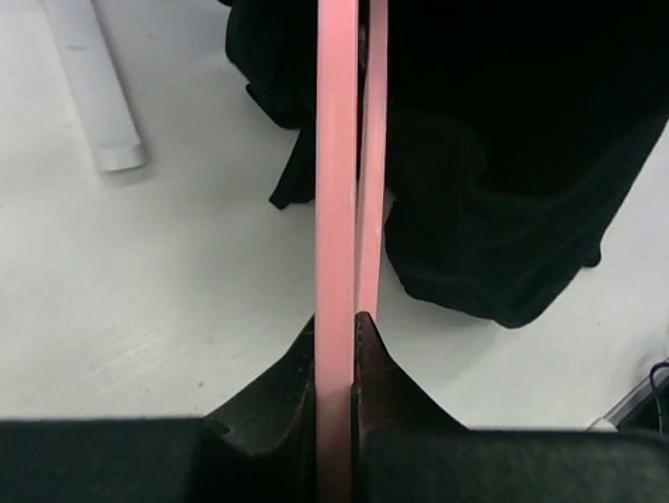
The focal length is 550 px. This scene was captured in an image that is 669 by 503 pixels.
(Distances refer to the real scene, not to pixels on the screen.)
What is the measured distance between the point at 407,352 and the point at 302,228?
0.12 metres

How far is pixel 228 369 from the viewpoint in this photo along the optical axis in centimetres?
37.1

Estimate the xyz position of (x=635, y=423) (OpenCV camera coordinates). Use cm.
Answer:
(25.5, 14.6, 44.5)

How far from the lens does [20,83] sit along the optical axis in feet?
1.30

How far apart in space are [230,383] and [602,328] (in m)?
0.33

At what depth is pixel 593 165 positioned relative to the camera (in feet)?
0.65

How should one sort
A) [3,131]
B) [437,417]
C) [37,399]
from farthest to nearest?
1. [3,131]
2. [37,399]
3. [437,417]

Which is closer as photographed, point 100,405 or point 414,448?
point 414,448

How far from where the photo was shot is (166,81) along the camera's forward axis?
1.417 ft

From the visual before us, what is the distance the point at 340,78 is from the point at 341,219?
0.080 feet

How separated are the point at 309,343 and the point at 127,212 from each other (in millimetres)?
305

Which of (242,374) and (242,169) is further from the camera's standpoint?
(242,169)

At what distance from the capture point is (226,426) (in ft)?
0.26

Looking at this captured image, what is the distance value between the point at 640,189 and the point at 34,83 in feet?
1.81

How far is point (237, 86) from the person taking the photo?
17.65 inches

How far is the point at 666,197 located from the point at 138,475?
0.64 meters

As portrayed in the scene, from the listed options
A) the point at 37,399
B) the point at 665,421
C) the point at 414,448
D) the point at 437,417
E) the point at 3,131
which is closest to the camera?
the point at 414,448

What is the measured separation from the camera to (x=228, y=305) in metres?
0.39

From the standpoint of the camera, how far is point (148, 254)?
1.254 feet

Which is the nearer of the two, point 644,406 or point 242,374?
point 242,374

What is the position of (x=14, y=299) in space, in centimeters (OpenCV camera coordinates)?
(-19.8, 3.0, 34.9)

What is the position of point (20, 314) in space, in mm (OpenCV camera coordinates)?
(-193, 39, 347)

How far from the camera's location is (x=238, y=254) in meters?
0.40
